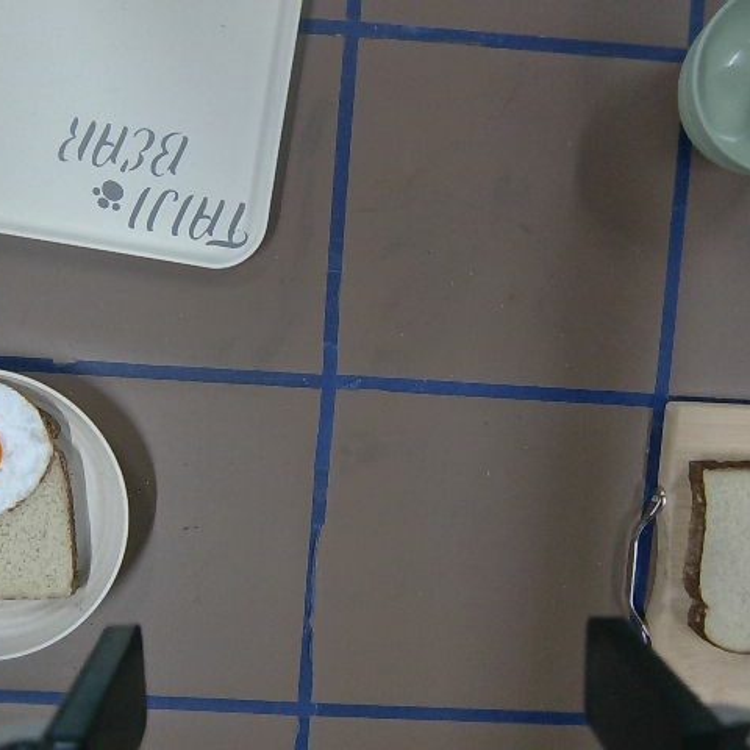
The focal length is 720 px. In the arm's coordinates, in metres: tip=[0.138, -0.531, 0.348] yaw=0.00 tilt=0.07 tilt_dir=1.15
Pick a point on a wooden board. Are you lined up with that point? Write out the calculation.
Wooden board: at (700, 430)
Where the gripper would land: (311, 444)
Gap right in the picture ≈ 0.275 m
Gap up in the picture ≈ 0.005 m
Picture right, in the arm's axes = (cos(yaw), sin(yaw)) = (cos(0.00), sin(0.00)) = (1.000, 0.000)
Picture up, in the arm's axes = (-sin(yaw), cos(yaw)) = (0.000, 1.000)
Move = gap right × picture right + gap up × picture up = 0.275 × (1.000, 0.000) + 0.005 × (0.000, 1.000) = (0.275, 0.005) m
Goal = tip + move = (0.138, -0.531) + (0.275, 0.005) = (0.413, -0.526) m
Distance to move = √(0.275² + 0.005²) = 0.275 m
Lined up (within 0.02 m)? 0.275 ≥ 0.02, so no
